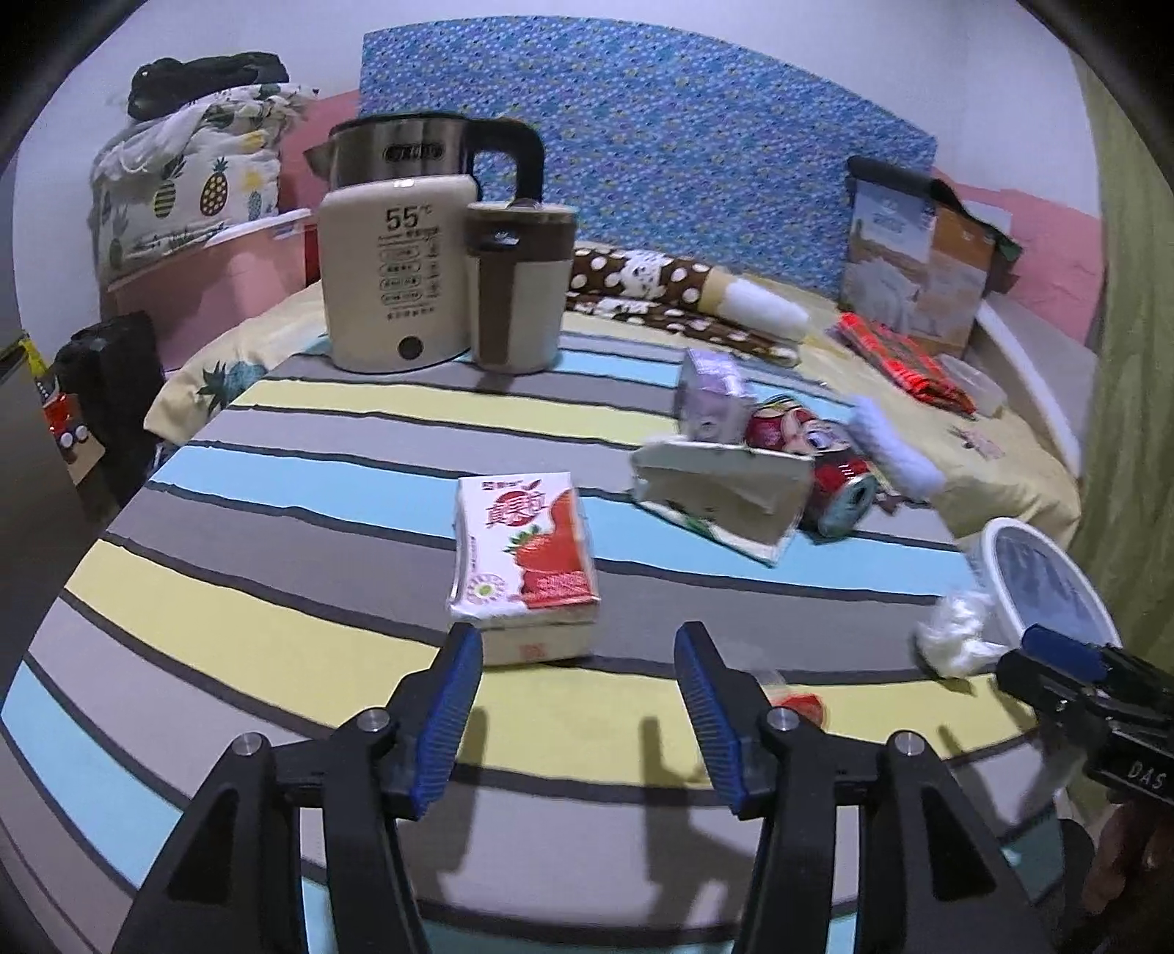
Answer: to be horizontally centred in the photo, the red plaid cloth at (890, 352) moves left.
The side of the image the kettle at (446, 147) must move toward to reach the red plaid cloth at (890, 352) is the right.
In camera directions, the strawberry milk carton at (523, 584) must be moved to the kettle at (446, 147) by 8.5 centimetres left, 30.8 centimetres up and 9.8 centimetres forward.
